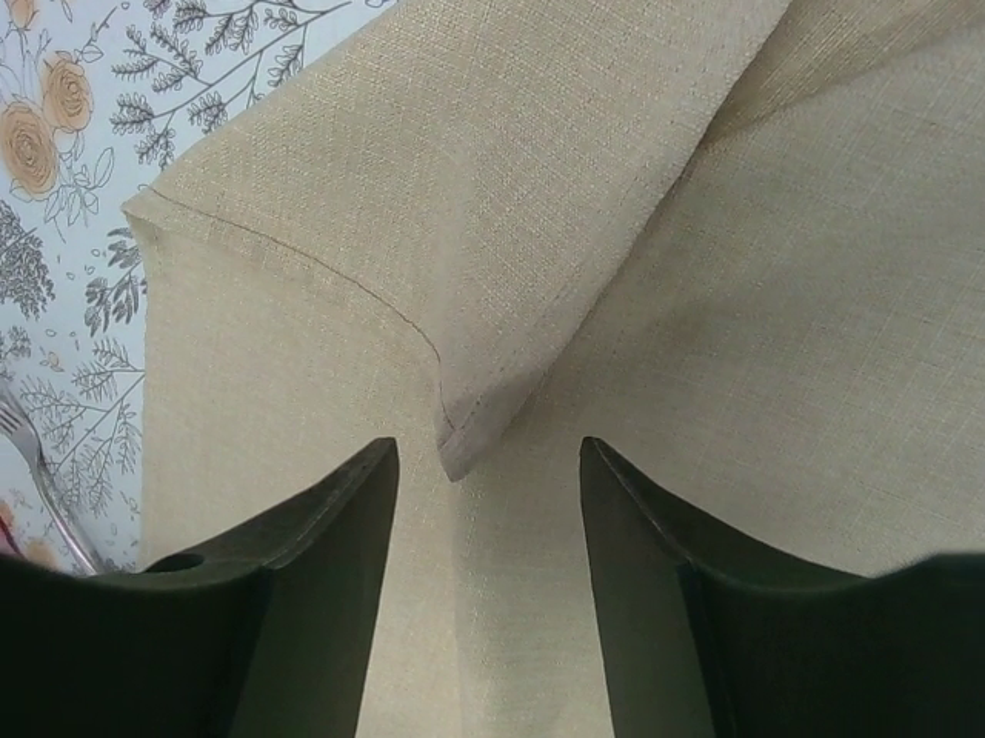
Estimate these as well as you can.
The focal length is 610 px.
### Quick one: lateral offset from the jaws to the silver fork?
Left: 26.5 cm

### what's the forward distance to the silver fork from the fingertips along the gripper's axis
11.0 cm

